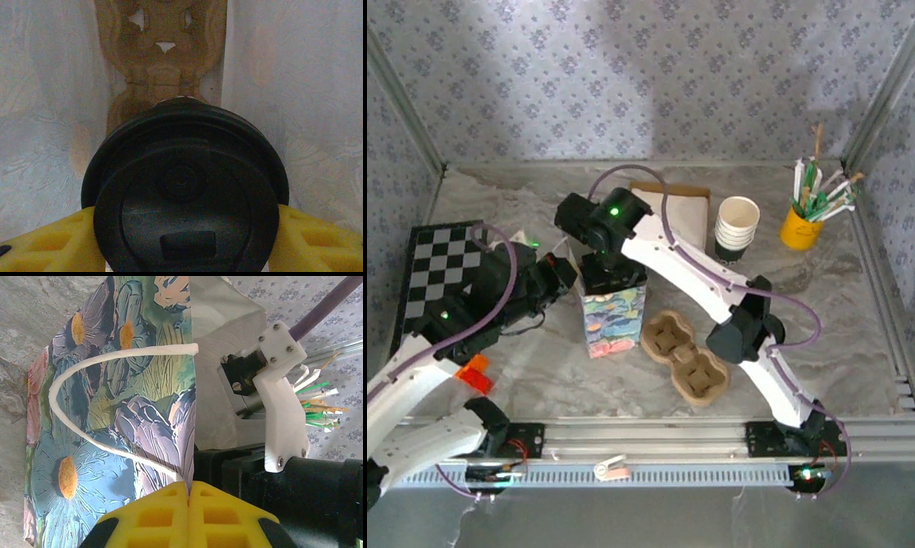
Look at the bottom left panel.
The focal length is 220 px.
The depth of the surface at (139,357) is 11.8 centimeters.
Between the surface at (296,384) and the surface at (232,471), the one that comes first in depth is the surface at (232,471).
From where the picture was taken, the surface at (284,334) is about 11.3 centimeters away.
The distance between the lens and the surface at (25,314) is 29.6 centimeters.
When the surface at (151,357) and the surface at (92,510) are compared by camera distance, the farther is the surface at (92,510).
